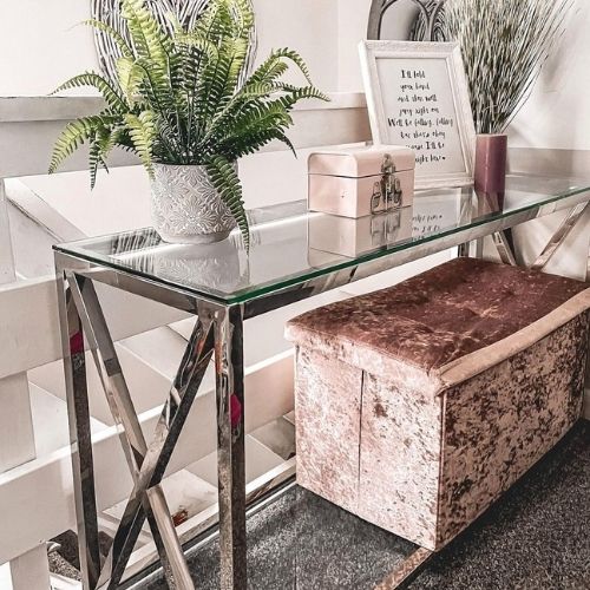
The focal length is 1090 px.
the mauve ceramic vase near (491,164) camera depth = 246cm
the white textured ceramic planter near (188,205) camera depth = 192cm
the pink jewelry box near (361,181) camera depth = 212cm
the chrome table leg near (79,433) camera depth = 209cm
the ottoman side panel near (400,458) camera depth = 223cm
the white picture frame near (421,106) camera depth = 251cm
